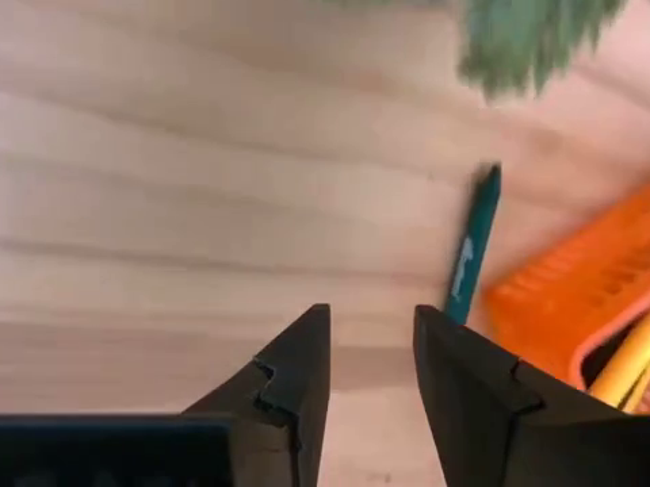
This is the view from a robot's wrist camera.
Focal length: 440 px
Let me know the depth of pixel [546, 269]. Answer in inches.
6.6 in
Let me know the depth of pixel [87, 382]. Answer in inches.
5.2 in
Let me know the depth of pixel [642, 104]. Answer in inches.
7.0 in
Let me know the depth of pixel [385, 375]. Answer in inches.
6.6 in
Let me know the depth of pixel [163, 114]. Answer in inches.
4.8 in
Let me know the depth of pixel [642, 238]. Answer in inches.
6.2 in
